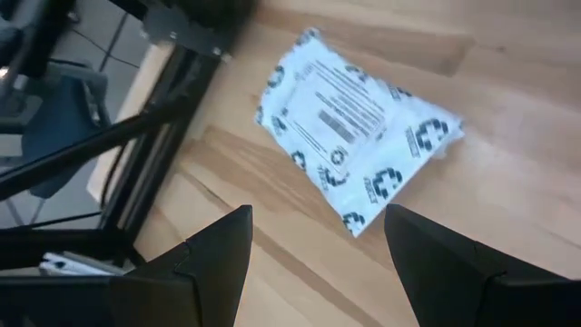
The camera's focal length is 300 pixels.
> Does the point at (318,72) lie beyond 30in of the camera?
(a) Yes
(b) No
(b)
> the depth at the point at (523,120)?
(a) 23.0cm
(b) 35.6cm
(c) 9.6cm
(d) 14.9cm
(a)
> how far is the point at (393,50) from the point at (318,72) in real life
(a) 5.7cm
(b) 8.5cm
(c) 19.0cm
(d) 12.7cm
(b)
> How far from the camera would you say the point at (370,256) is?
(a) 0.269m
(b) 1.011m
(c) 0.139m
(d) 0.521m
(a)
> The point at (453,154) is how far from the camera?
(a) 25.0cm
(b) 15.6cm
(a)
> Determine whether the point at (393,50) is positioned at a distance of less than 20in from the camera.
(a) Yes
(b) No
(a)
